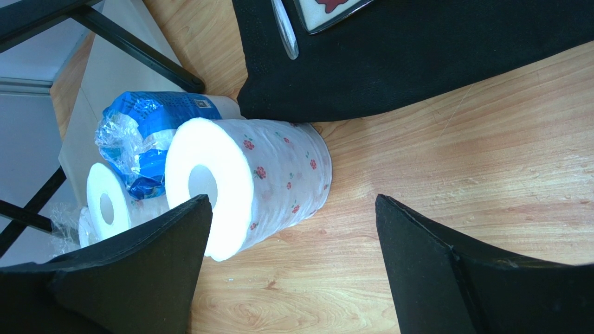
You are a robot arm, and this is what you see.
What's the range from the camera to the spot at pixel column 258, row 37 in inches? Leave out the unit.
12.4
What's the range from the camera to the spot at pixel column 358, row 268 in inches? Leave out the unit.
11.5
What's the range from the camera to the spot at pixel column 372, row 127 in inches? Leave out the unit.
10.4
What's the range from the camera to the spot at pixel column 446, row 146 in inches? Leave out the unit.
9.1
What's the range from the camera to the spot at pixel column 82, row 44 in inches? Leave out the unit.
24.1
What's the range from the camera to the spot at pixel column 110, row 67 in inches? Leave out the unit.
19.2
